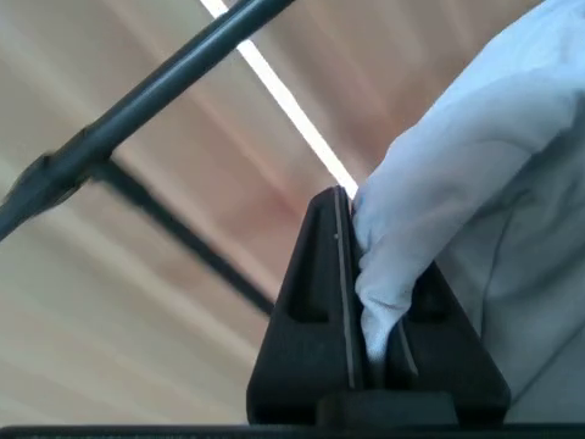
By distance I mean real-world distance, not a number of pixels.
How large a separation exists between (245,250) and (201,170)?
173 millimetres

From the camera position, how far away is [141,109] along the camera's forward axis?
275 mm

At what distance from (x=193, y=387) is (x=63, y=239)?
18.88 inches

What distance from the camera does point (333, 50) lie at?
53.7cm

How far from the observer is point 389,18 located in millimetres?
516

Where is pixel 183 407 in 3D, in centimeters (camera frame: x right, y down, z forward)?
(-27.6, 47.7, 101.2)

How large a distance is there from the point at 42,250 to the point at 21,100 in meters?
0.27

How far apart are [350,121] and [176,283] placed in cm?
44.9

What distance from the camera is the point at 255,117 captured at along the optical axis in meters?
0.59

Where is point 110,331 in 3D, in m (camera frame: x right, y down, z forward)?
(-0.372, 0.228, 0.830)

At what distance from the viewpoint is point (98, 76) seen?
0.54 m

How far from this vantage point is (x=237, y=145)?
60.9cm

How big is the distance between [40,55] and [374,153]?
0.48 meters

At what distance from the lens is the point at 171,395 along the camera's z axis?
0.98m

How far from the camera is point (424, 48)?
1.758ft

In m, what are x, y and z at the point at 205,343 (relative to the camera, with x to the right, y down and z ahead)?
(-0.192, 0.273, 0.882)

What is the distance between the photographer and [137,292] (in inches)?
30.89

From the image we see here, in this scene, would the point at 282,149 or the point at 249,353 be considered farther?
the point at 249,353

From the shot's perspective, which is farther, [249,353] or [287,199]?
[249,353]

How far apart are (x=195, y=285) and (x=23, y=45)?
0.46m

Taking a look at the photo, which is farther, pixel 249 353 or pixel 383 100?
pixel 249 353
